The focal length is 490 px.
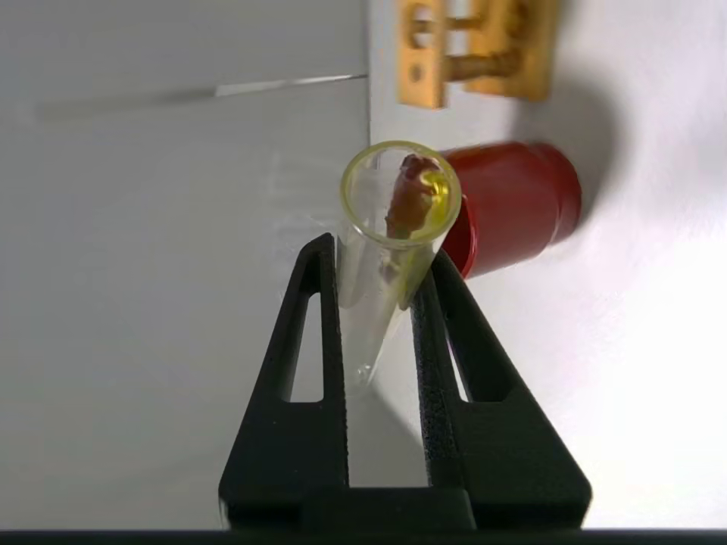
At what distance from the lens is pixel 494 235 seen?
0.878 ft

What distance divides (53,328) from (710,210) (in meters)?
0.488

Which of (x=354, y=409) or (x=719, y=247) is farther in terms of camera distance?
(x=354, y=409)

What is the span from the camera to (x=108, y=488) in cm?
52.3

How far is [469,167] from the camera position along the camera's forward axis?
270 millimetres

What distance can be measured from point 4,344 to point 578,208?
46.8 centimetres

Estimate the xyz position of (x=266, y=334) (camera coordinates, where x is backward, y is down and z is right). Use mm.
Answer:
(-544, 69, -109)

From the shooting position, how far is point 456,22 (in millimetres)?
313

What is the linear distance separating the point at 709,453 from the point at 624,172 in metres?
0.159

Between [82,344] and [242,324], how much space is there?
0.514 feet

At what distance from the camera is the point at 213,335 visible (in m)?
0.510

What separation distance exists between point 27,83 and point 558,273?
40.3 centimetres

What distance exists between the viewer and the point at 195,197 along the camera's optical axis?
0.439 m

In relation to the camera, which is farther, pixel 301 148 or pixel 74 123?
pixel 301 148

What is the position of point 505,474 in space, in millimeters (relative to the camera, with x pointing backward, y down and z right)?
(-70, 28, 20)

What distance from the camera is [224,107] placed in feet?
1.377

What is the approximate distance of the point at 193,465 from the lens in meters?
0.571

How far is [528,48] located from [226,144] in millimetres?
263

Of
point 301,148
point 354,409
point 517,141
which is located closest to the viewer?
point 517,141

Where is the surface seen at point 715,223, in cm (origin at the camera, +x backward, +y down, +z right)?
(-24.3, -2.3, 16.7)

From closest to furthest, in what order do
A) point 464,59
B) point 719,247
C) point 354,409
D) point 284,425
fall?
point 284,425
point 719,247
point 464,59
point 354,409

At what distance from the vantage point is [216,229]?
1.515 feet

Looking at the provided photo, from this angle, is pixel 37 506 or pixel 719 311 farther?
pixel 37 506
